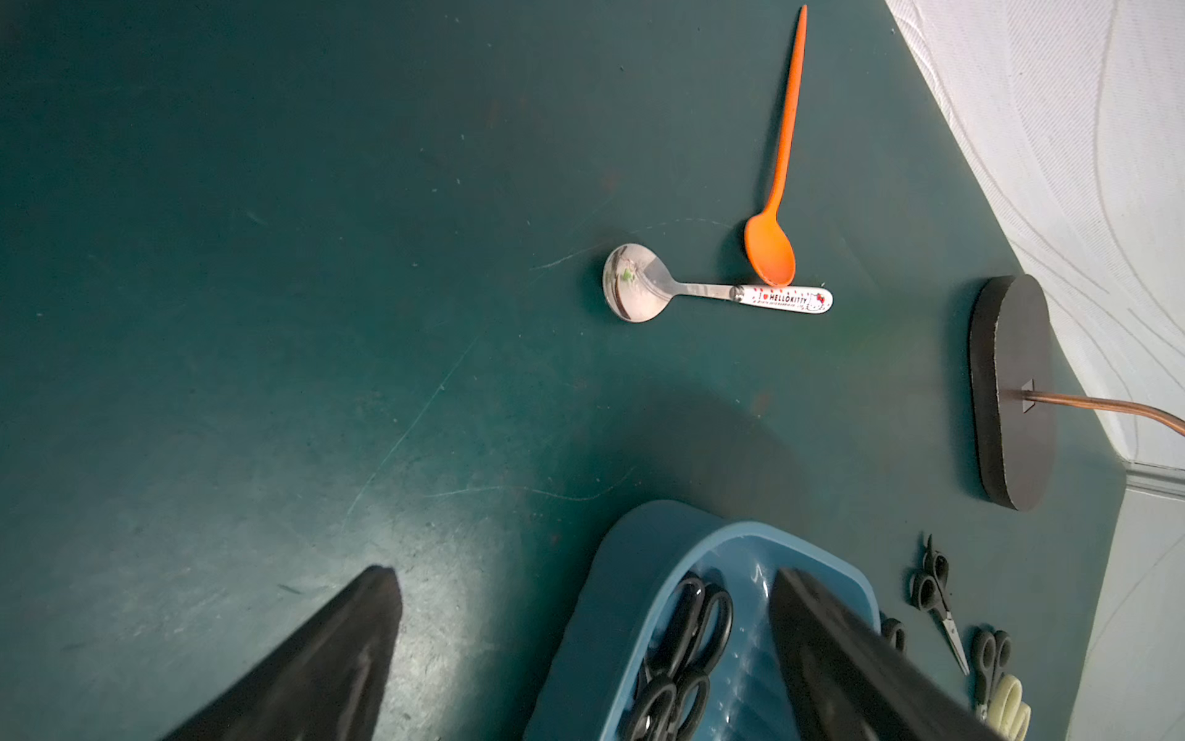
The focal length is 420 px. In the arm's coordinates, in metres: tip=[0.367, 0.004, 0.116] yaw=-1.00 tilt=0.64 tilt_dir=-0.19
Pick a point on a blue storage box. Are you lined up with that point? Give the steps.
Blue storage box: pixel (668, 538)
Going straight down, the gripper lands at: (483, 475)
Offset right in the picture ≈ 0.065 m
Offset up in the picture ≈ -0.021 m
Picture right, in the arm's axes = (cos(yaw), sin(yaw)) = (cos(-1.00), sin(-1.00)) = (0.540, -0.841)
Picture up, in the arm's axes = (-sin(yaw), cos(yaw)) = (0.841, 0.540)
Move = offset right × picture right + offset up × picture up = 0.065 × (0.540, -0.841) + (-0.021) × (0.841, 0.540) = (0.017, -0.066) m
Goal = tip + move = (0.367, 0.004) + (0.017, -0.066) = (0.384, -0.062) m
Distance to move = √(0.017² + (-0.066)²) = 0.068 m
Lined up (within 0.02 m)? 0.068 ≥ 0.02, so no
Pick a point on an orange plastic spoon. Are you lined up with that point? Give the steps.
Orange plastic spoon: pixel (767, 242)
Going straight down, the gripper lands at: (483, 475)
Offset right in the picture ≈ 0.166 m
Offset up in the picture ≈ 0.112 m
Picture right, in the arm's axes = (cos(yaw), sin(yaw)) = (cos(-1.00), sin(-1.00)) = (0.540, -0.841)
Picture up, in the arm's axes = (-sin(yaw), cos(yaw)) = (0.841, 0.540)
Move = offset right × picture right + offset up × picture up = 0.166 × (0.540, -0.841) + 0.112 × (0.841, 0.540) = (0.184, -0.079) m
Goal = tip + move = (0.367, 0.004) + (0.184, -0.079) = (0.551, -0.075) m
Distance to move = √(0.184² + (-0.079)²) = 0.200 m
Lined up (within 0.02 m)? 0.200 ≥ 0.02, so no
